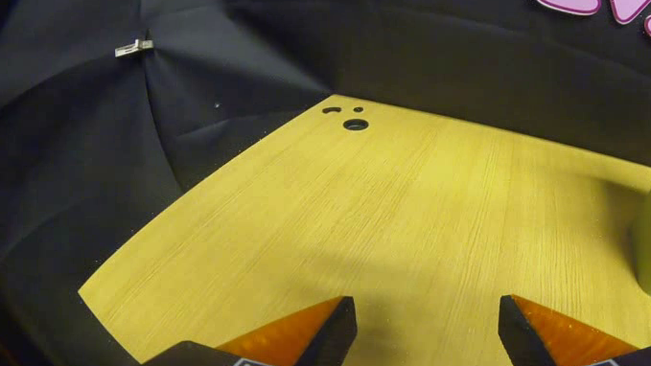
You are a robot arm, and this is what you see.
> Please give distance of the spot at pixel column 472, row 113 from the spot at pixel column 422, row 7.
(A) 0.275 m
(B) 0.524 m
A
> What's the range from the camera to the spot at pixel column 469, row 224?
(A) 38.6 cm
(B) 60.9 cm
A
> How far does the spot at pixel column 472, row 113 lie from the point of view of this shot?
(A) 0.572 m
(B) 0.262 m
A
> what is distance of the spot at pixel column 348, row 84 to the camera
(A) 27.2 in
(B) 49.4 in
A
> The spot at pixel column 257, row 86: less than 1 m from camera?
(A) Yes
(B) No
A
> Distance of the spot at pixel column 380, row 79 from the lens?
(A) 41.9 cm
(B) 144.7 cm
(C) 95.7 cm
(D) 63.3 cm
D
